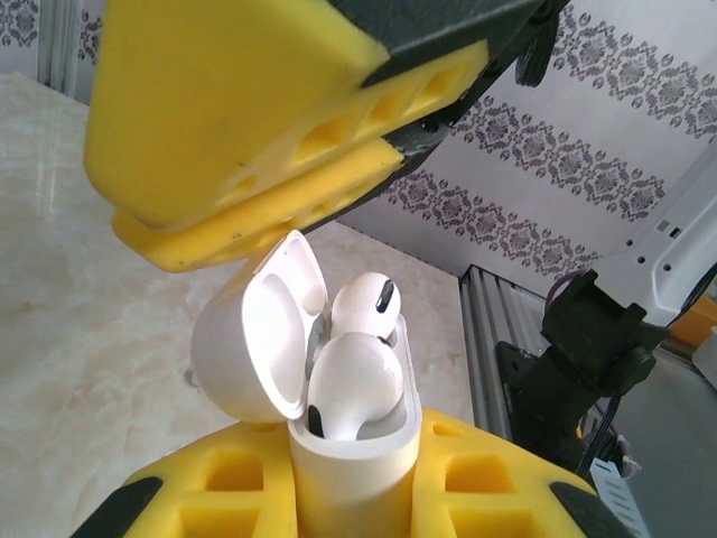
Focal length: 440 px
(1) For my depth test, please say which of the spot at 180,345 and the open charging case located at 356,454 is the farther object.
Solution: the spot at 180,345
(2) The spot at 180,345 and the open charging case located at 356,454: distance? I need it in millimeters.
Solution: about 304 millimetres
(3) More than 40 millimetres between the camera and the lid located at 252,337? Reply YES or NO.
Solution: YES
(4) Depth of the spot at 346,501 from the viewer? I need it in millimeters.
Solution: about 65 millimetres
